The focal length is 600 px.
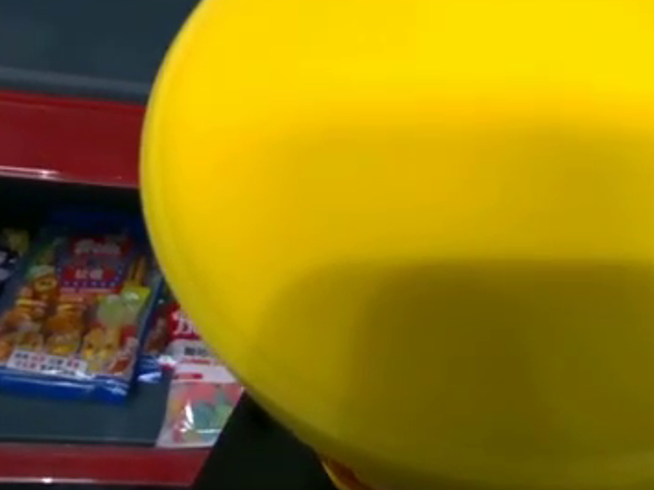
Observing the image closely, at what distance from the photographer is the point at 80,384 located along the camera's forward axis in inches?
25.03

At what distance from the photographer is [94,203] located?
30.80 inches

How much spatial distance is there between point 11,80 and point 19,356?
1.366 feet

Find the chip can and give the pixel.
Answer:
[518, 220]

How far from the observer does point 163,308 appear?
2.281 ft

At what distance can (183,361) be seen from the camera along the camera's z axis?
0.646m

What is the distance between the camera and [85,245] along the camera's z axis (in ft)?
2.413

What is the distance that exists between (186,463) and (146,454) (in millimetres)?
39

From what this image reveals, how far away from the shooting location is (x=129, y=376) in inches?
25.27

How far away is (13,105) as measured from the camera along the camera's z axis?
1.001ft

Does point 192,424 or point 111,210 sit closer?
point 192,424

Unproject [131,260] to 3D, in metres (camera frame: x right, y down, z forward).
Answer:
(-0.217, 0.020, 0.725)

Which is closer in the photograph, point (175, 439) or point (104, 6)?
point (104, 6)

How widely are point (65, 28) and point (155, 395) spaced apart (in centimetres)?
40.3

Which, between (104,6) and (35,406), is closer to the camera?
(104,6)

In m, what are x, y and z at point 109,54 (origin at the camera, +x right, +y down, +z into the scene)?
(-0.109, -0.097, 0.335)

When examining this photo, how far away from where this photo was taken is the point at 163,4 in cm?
37.4

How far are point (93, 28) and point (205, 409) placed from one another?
39.6cm
